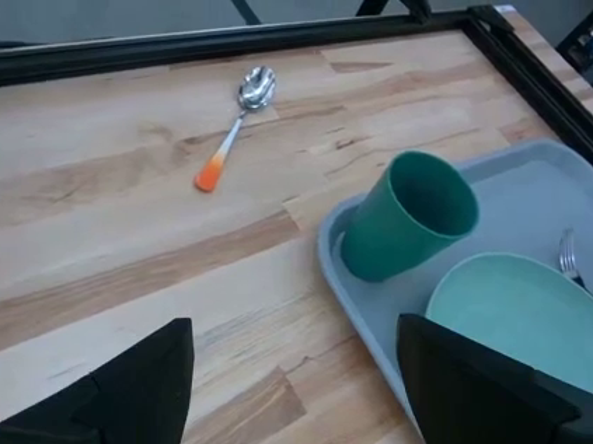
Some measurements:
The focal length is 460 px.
1. Gripper-to-spoon located at (x=255, y=90) alignment offset, please.
(A) 8 millimeters to the left and 57 millimeters up
(B) 8 millimeters to the left and 57 millimeters down
(A)
2. Along the approach direction, how far is the spoon located at (x=255, y=90) past the fingertips?
(A) 773 millimeters
(B) 400 millimeters
(B)
